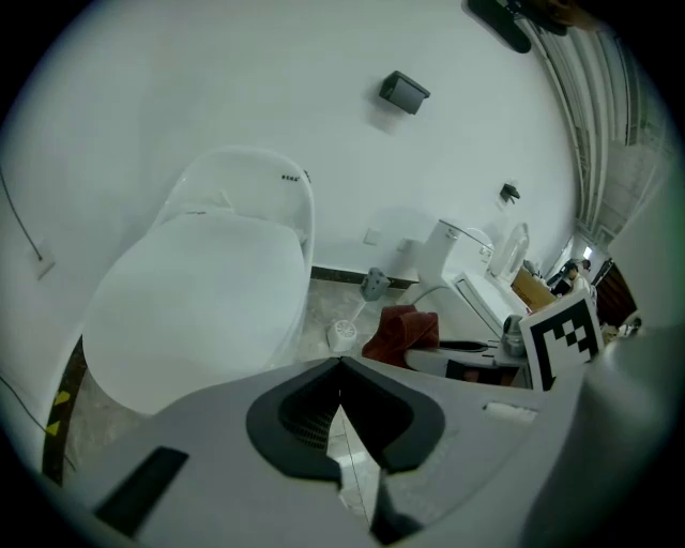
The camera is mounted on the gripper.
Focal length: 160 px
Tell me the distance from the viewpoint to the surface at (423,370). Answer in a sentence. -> The surface at (423,370) lies at roughly 146 mm from the camera.
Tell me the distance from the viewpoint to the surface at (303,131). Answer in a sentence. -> The surface at (303,131) lies at roughly 523 mm from the camera.
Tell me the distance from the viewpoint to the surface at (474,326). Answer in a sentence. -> The surface at (474,326) lies at roughly 506 mm from the camera.
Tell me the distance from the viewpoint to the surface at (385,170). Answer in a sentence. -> The surface at (385,170) lies at roughly 691 mm from the camera.
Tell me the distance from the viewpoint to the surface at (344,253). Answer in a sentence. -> The surface at (344,253) lies at roughly 930 mm from the camera.
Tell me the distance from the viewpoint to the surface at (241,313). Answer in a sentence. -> The surface at (241,313) lies at roughly 193 mm from the camera.
